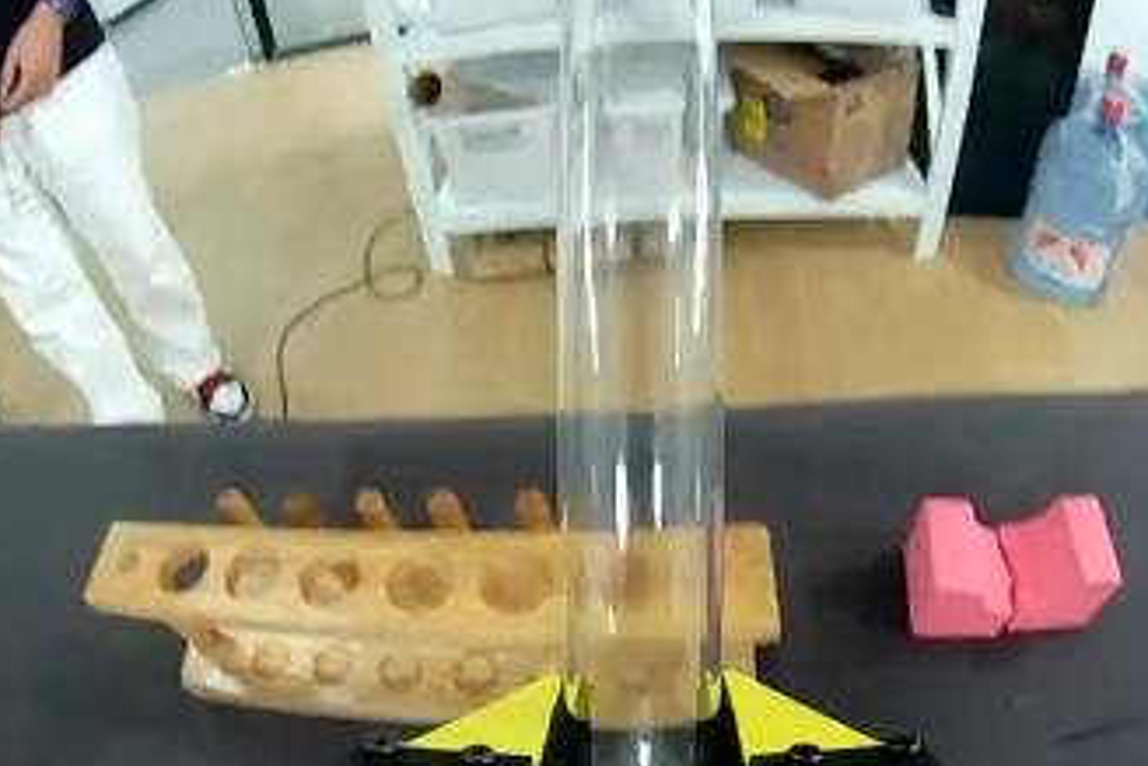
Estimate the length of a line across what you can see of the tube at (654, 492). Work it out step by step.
Physical size ≈ 2.1 cm
Edges: (562, 494), (719, 491)
Apparent size = √((719 − 562)² + (494 − 491)²) = 157 px
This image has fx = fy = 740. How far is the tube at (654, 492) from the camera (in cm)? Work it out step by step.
Distance from the camera = focal length × physical size ÷ apparent size = 740 × 2.1 ÷ 157 = 9.9 cm
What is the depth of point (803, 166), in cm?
151.2
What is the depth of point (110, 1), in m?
2.74
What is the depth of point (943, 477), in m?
0.33
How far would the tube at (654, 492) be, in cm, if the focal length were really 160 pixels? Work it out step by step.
Distance from the camera = focal length × physical size ÷ apparent size = 160 × 2.1 ÷ 157 = 2.1 cm
